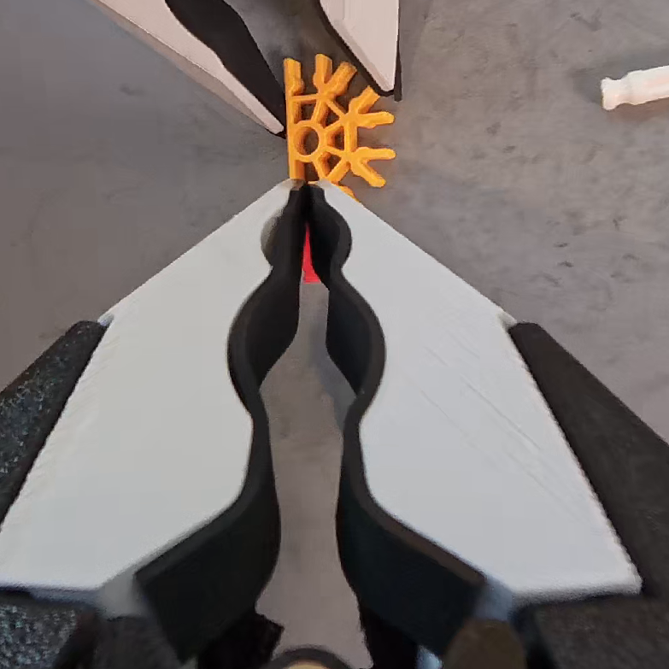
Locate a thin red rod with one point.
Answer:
[309, 255]

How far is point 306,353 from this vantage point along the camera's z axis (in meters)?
0.168

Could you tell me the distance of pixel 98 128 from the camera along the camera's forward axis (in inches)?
6.96

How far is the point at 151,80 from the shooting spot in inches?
6.63

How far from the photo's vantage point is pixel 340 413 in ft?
0.550

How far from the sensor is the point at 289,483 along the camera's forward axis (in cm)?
17.6

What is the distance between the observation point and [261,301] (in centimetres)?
10.1

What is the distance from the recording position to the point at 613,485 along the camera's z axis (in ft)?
0.254

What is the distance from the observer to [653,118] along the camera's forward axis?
0.131 metres
